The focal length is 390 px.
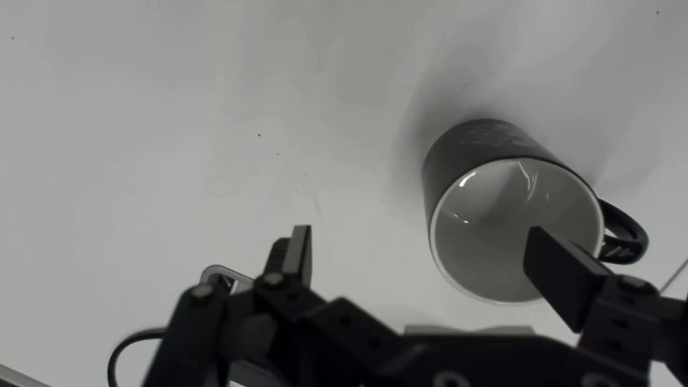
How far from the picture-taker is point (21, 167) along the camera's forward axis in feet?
1.181

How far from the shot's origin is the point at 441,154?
25.6 cm

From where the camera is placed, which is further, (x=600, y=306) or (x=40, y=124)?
(x=40, y=124)

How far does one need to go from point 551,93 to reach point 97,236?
40.5 cm

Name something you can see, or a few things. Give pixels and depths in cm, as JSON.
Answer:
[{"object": "mug", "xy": [468, 147], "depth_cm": 22.6}]

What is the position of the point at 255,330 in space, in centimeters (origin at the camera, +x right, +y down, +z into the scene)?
(-2.5, 3.8, 11.1)

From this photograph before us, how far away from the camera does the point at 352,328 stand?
88 mm

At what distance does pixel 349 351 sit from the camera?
3.23 inches

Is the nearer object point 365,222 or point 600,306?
point 600,306

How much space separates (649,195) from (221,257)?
0.342 m

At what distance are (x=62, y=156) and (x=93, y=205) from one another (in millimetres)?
49

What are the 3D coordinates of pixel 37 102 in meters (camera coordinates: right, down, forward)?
(-0.260, -0.078, 0.333)

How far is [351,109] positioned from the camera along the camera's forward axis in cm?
29.3

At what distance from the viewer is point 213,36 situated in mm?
291

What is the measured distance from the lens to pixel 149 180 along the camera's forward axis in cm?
34.3

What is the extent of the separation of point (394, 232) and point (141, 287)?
0.257 metres

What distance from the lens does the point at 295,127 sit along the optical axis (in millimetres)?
305

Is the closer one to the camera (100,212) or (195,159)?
(195,159)
